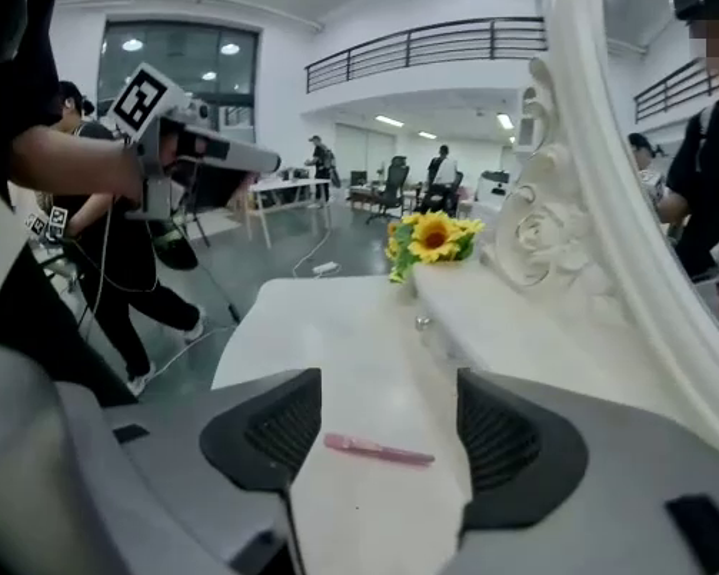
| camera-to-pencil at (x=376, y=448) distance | 18.9 centimeters. |
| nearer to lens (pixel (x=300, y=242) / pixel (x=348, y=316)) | Pixel (x=348, y=316). |
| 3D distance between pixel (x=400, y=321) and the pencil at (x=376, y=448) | 20.8 centimeters. |
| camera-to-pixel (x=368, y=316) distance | 37.3 centimeters. |
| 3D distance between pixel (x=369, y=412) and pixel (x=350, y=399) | 2.7 centimeters. |
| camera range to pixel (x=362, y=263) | 229.3 centimeters. |
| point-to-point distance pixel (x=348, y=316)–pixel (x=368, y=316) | 3.4 centimeters. |
